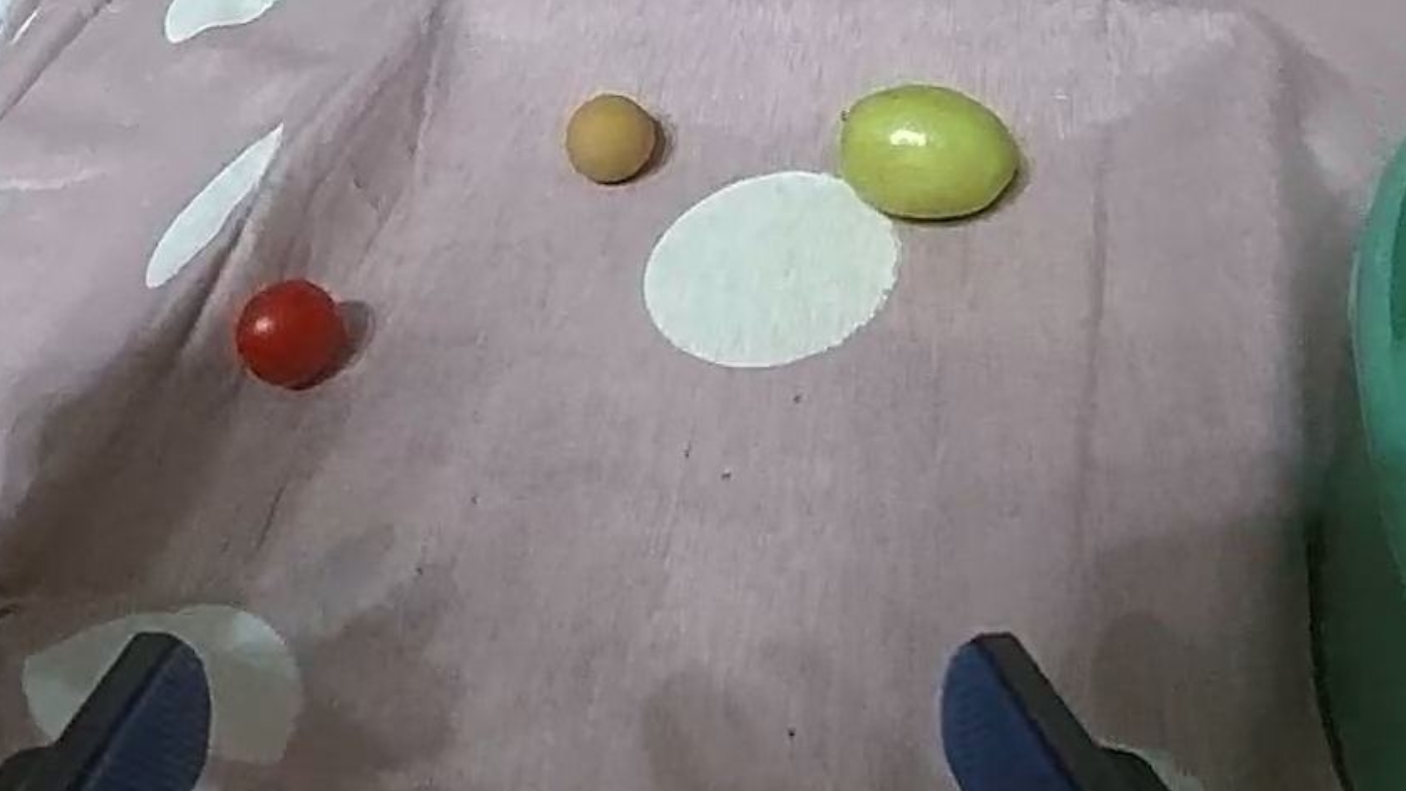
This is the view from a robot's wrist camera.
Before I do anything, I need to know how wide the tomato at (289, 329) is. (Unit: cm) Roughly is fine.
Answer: I'd put it at 3 centimetres.
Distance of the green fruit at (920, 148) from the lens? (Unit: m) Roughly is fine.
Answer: Roughly 0.25 metres from the viewpoint.
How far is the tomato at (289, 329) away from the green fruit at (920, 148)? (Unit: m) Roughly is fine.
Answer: Around 0.18 metres.
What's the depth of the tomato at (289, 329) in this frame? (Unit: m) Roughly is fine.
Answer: 0.28 metres or so.
